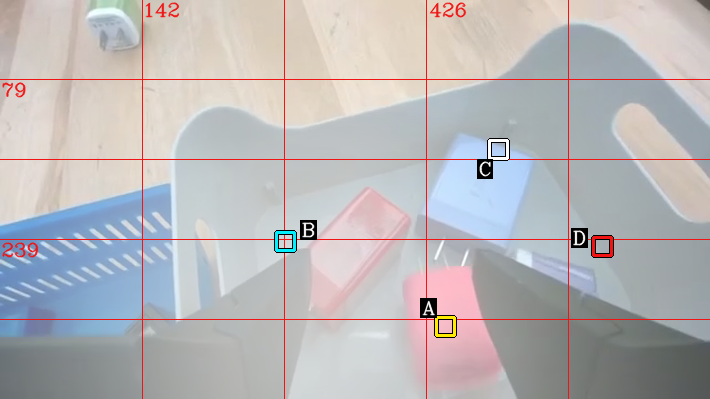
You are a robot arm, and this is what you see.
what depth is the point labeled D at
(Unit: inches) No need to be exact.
7
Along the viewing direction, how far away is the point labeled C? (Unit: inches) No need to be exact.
7
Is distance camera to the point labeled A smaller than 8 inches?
yes
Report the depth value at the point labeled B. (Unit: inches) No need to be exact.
8
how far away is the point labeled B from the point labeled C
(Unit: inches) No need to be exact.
5
